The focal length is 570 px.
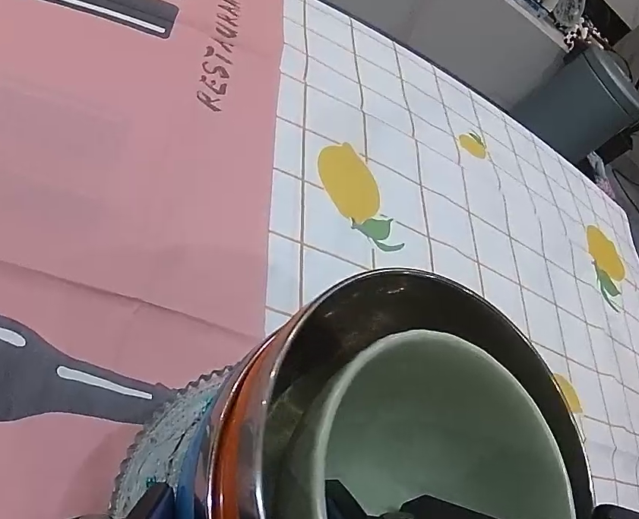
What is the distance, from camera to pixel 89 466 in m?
0.18

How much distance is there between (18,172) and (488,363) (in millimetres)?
209

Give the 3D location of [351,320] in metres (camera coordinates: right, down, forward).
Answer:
(0.008, 0.014, 0.136)

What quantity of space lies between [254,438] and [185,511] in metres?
0.03

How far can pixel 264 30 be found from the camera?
39.9 cm

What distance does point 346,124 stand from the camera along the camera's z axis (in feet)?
1.27

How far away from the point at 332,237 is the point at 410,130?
0.523ft

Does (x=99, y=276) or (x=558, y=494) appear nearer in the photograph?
(x=558, y=494)

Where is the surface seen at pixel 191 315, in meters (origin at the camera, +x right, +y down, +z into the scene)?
(-0.055, 0.024, 0.241)

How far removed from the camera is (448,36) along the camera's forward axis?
1476mm

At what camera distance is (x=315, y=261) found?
0.30 meters

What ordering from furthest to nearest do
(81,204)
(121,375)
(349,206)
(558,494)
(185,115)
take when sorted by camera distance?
(349,206), (185,115), (81,204), (121,375), (558,494)

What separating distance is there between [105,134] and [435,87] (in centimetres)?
33.9

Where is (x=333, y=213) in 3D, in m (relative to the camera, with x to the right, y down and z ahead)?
(0.009, -0.027, 0.330)

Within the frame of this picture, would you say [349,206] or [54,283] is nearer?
[54,283]

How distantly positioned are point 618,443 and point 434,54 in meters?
1.35

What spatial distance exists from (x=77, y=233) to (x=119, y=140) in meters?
0.06

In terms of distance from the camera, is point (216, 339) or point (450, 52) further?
point (450, 52)

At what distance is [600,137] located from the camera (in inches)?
57.22

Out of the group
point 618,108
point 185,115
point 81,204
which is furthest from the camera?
point 618,108

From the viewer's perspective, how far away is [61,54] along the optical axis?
0.921ft

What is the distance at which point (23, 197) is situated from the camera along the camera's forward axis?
0.23 metres

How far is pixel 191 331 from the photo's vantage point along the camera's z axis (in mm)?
237
